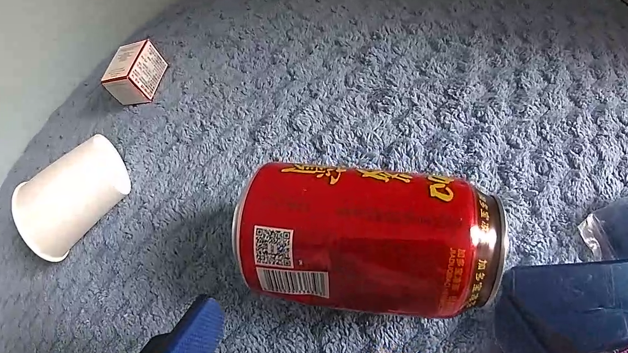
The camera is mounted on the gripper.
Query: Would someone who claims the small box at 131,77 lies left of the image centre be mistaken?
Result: no
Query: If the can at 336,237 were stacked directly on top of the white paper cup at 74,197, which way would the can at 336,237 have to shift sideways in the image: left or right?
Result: left
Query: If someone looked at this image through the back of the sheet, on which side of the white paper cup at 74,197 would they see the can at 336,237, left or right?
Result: left
